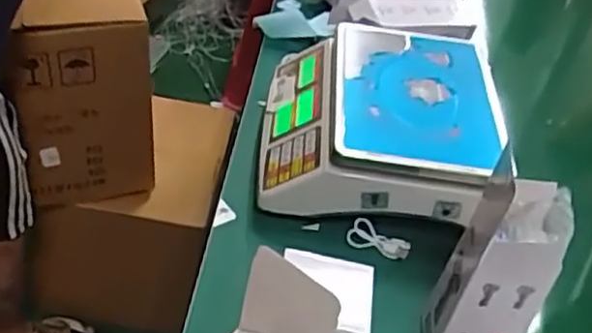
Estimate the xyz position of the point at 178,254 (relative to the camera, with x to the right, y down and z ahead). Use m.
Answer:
(-0.231, 0.171, 1.351)

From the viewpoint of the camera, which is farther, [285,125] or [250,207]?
[285,125]

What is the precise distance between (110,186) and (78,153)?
9.4cm

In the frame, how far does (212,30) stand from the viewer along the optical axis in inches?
96.40

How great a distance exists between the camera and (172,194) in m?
1.345

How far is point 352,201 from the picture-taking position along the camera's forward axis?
783 mm

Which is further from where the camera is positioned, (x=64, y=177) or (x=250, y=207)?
(x=64, y=177)

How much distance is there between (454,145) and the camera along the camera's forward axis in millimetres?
778

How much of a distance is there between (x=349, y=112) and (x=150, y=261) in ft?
2.256

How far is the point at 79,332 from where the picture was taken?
4.705 ft

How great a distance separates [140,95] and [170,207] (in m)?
0.256

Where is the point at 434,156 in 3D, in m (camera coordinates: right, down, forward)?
(0.144, -0.011, 0.763)

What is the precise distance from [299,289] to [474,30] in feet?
2.415

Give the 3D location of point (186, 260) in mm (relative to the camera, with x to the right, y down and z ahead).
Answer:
(-217, 185, 1358)

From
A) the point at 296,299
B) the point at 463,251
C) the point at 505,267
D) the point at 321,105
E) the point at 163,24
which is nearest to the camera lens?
the point at 296,299

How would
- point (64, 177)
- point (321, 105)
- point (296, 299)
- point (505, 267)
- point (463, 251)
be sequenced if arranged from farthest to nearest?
point (64, 177) > point (321, 105) > point (463, 251) > point (505, 267) > point (296, 299)

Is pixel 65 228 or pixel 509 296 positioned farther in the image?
pixel 65 228

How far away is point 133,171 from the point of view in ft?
4.151

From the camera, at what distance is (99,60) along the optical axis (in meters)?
1.104

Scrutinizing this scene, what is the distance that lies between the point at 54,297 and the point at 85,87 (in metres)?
0.499

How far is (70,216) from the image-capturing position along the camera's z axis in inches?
50.98

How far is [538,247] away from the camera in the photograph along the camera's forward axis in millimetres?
570

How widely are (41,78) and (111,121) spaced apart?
14.2 cm
